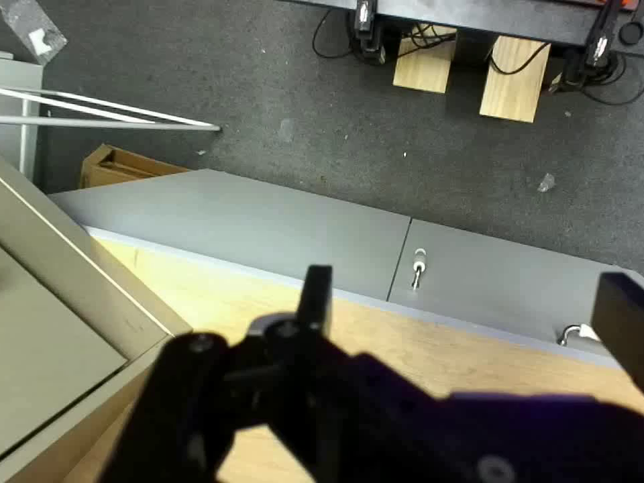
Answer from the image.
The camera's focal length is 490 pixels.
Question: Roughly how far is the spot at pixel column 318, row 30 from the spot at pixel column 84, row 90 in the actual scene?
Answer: About 78.9 centimeters.

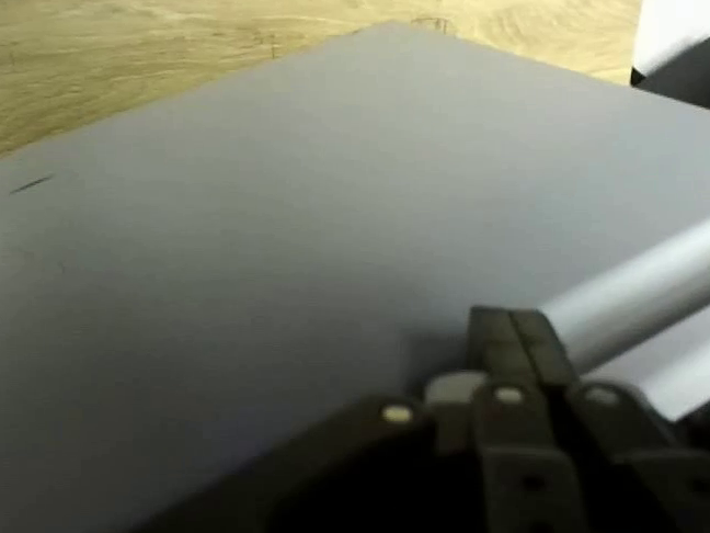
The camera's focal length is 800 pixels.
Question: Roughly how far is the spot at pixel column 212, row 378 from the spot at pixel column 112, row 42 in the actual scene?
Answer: About 33.7 centimeters.

